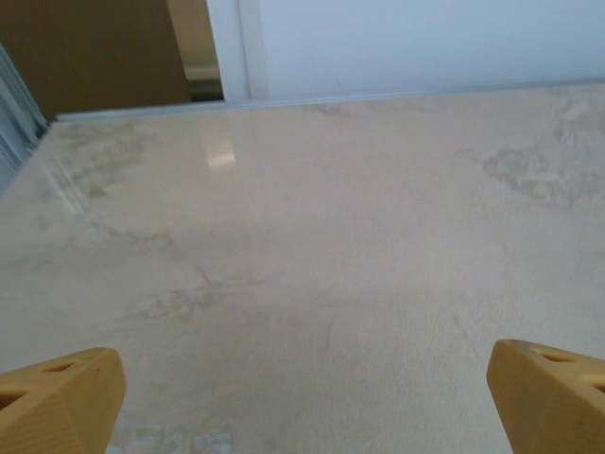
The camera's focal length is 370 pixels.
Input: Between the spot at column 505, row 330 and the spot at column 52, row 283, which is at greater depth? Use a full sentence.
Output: Between the spot at column 505, row 330 and the spot at column 52, row 283, the greater distance from the camera belongs to the spot at column 52, row 283.
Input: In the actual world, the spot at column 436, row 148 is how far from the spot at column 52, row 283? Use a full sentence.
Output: Between the spot at column 436, row 148 and the spot at column 52, row 283, the distance is 0.35 meters.
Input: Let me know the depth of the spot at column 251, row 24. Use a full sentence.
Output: The depth at the spot at column 251, row 24 is 0.46 meters.
